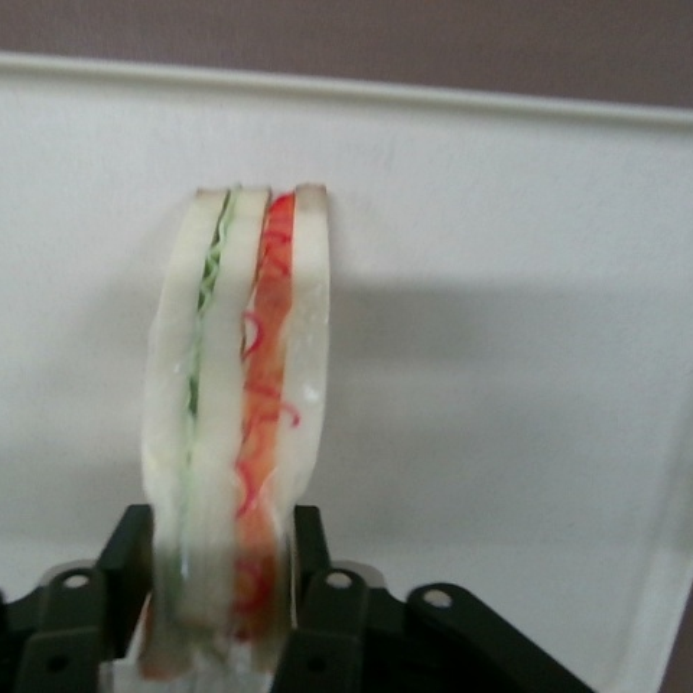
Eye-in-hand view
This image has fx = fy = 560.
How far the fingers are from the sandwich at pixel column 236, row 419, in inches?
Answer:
1.6 inches
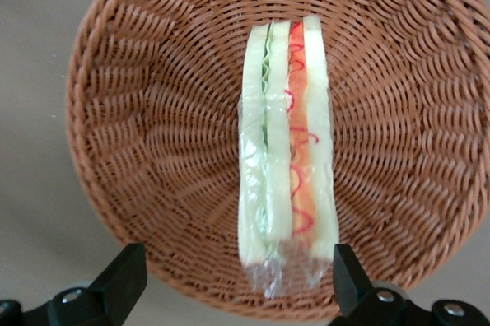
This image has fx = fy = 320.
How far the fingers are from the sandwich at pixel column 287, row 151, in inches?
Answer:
2.2 inches
